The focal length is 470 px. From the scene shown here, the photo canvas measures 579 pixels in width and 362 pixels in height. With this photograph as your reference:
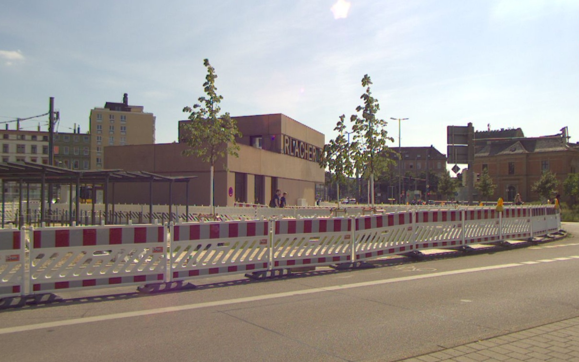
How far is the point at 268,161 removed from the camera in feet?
110

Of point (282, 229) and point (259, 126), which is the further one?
point (259, 126)

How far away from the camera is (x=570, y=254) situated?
12029 mm

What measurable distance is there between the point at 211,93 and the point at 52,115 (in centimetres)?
1599

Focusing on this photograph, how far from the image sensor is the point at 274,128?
3588 centimetres

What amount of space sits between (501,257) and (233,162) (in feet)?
61.0

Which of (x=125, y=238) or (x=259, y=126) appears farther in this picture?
(x=259, y=126)

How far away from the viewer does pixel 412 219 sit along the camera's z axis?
469 inches

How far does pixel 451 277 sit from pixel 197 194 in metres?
20.8

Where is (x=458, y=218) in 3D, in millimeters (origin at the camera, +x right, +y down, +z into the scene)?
(4503, 963, 13263)

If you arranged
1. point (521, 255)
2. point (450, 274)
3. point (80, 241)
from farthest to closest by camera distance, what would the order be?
point (521, 255) → point (450, 274) → point (80, 241)

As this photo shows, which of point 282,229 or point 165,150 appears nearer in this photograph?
point 282,229

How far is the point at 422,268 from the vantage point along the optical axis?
9536 millimetres

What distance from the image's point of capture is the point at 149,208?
24644 mm

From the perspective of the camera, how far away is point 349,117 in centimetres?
1841

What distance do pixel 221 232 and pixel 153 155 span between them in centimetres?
2157

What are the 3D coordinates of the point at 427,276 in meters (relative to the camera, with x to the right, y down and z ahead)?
(2.43, 1.64, 8.69)

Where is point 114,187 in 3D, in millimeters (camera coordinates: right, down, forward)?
(-11284, 428, 29575)

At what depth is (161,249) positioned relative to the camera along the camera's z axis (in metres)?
12.6

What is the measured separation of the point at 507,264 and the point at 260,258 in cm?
511

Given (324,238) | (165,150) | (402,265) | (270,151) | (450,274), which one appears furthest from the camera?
(270,151)

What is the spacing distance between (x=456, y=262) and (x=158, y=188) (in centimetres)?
2151

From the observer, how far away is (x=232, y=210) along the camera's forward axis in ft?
78.7
